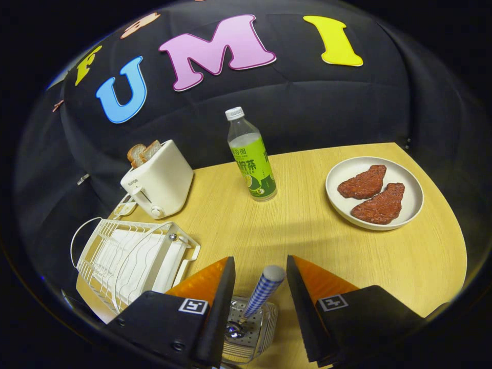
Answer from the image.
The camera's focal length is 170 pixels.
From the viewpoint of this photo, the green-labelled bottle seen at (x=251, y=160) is 0.278 m away.
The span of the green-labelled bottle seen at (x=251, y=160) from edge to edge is 0.058 m.
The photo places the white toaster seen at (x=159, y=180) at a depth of 0.336 m.
